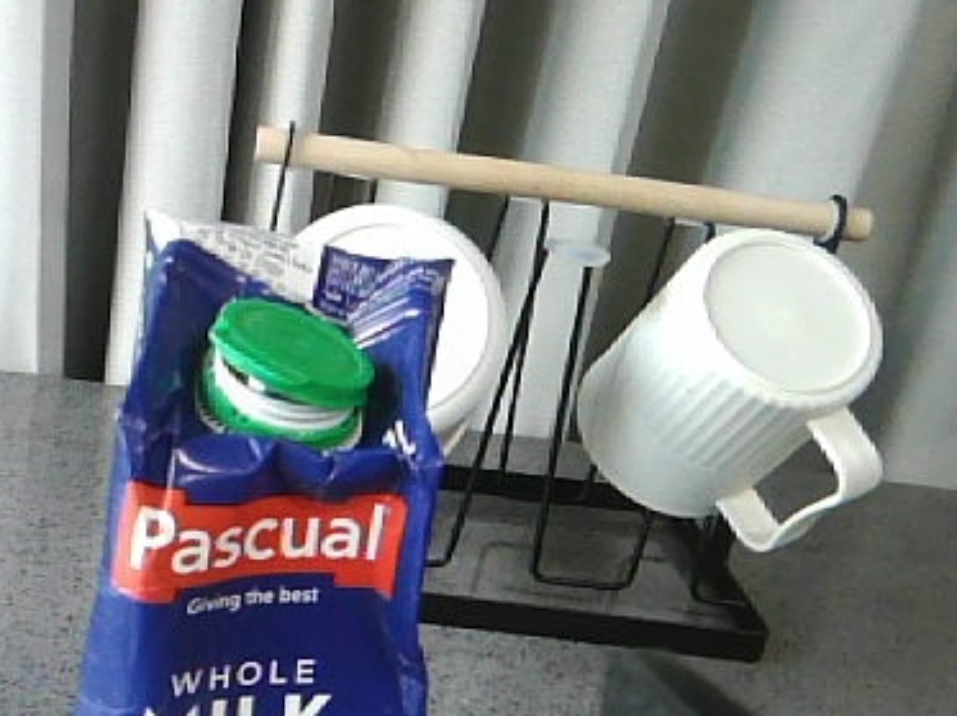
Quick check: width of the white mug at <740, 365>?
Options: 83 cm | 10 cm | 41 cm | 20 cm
10 cm
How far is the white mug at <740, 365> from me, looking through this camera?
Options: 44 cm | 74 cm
44 cm
